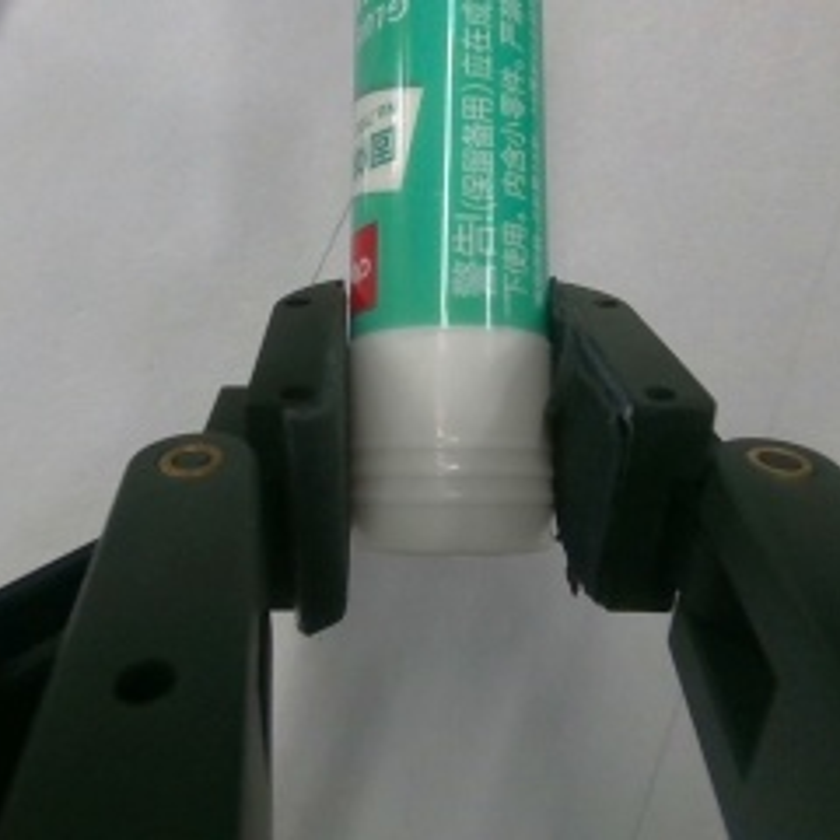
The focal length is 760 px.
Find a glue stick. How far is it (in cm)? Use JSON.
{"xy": [449, 355], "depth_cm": 8.2}
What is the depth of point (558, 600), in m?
0.14
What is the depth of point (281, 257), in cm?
14.7
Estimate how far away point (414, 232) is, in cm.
8.5
